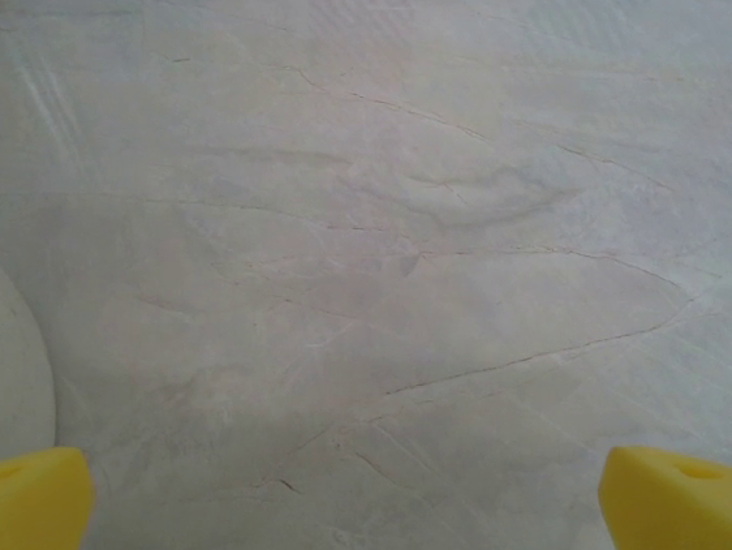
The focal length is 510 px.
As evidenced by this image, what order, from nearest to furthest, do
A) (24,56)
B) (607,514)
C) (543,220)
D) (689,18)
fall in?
1. (607,514)
2. (543,220)
3. (24,56)
4. (689,18)

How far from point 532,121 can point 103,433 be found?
223 mm

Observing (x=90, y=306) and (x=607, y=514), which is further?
(x=90, y=306)

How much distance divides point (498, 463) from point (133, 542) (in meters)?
0.10

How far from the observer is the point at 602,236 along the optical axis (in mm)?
205

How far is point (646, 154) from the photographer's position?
0.782 feet

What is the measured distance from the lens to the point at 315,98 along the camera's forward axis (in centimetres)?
25.3

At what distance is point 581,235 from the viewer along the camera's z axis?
0.671 ft

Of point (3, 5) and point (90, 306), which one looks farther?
point (3, 5)

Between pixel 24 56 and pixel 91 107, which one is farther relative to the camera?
pixel 24 56

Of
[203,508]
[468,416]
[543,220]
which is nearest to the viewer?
[203,508]

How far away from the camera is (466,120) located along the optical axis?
24.7cm

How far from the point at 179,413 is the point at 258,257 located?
0.209ft

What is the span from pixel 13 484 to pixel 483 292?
0.487ft

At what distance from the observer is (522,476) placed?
0.14m

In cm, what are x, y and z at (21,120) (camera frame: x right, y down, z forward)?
(-16.3, -7.3, 23.2)

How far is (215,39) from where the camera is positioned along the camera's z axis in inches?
11.18

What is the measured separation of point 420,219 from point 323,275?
4.7cm

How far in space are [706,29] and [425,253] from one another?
0.26 meters

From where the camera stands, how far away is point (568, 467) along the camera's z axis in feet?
0.48

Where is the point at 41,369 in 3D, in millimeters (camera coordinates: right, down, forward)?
(-99, 29, 150)

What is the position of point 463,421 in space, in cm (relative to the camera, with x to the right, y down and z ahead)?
(2.9, 4.4, 15.4)

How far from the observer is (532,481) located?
14.5 cm
